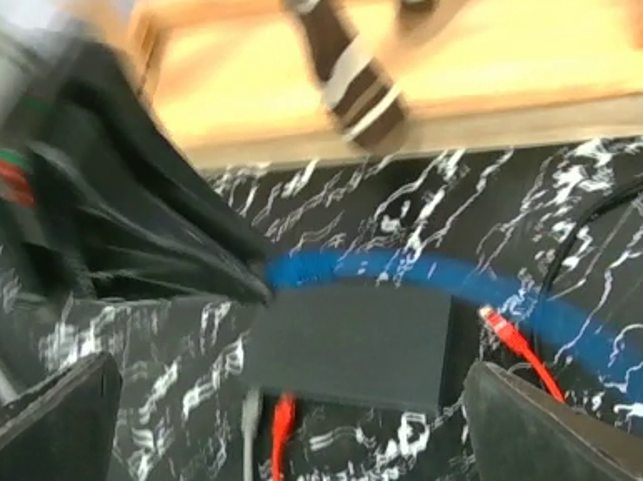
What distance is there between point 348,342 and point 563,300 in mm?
166

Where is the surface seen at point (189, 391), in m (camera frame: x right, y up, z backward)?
(-0.113, -0.129, -0.544)

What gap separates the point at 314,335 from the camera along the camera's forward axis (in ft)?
1.68

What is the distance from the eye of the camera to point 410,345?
487 mm

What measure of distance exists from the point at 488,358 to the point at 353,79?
0.768 feet

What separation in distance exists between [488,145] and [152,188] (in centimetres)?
40.8

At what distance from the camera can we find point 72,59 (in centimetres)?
21.5

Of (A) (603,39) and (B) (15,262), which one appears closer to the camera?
(B) (15,262)

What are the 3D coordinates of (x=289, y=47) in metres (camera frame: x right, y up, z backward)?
(-0.037, 0.214, -0.741)

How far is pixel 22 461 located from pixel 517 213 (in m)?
0.51

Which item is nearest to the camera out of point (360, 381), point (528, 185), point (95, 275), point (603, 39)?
point (95, 275)

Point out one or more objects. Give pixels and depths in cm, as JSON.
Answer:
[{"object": "switch", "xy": [357, 347], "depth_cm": 49.9}]

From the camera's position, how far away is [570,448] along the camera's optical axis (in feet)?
0.30

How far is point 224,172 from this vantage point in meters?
0.67

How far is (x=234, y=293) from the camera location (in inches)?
10.87

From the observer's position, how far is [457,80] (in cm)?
64.7

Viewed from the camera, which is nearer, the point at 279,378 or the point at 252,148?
the point at 279,378

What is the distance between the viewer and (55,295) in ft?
0.86
